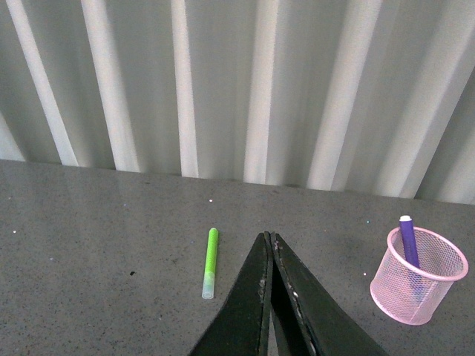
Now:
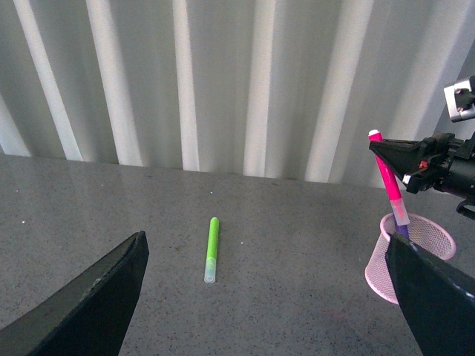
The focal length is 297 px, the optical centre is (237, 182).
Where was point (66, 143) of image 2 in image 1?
[61, 148]
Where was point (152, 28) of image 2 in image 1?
[150, 30]
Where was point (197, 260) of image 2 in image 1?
[194, 274]
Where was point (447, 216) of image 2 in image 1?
[454, 226]
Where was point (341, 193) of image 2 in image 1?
[344, 202]
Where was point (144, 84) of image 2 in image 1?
[141, 88]
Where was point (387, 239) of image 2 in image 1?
[395, 256]
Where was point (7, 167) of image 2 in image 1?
[0, 172]
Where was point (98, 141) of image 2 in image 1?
[94, 146]
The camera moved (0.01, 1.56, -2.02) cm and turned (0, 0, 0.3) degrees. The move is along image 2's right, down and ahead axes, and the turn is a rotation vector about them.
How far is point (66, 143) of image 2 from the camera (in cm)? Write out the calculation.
Match in image 1: (61, 148)
Lens distortion: small
With the camera's turn undone = (61, 148) rotated by (0, 0, -0.3) degrees = (61, 149)
Parallax in y = 149 - 143 = 6 px, too small to triangulate
Depth by eye: about 69.4 cm
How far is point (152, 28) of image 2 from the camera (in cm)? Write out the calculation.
Match in image 1: (150, 30)
Lens distortion: small
With the camera's turn undone = (150, 30) rotated by (0, 0, -0.3) degrees = (149, 30)
Parallax in x = 149 - 152 = -3 px, too small to triangulate
Depth by eye: about 56.9 cm
